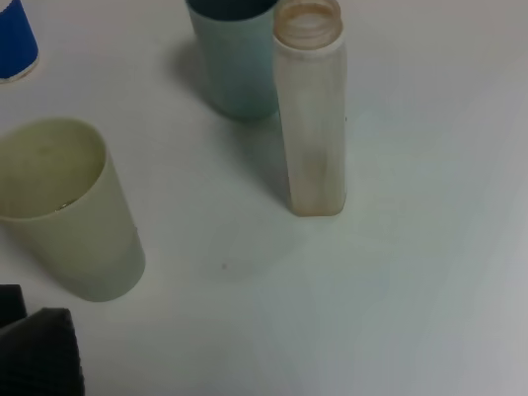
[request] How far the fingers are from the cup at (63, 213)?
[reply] 8.3 in
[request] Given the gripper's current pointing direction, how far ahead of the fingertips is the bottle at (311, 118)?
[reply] 9.2 in
